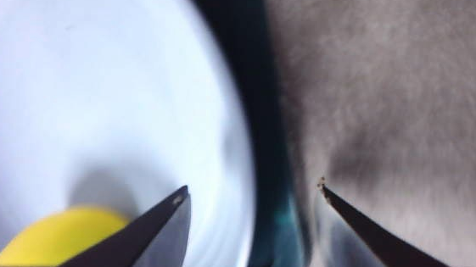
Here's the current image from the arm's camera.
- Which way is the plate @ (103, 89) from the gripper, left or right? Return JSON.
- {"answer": "left"}
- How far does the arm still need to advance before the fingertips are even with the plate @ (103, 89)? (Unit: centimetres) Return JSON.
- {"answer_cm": 7}
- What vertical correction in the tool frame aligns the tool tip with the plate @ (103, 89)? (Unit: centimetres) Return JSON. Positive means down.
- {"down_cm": -2}
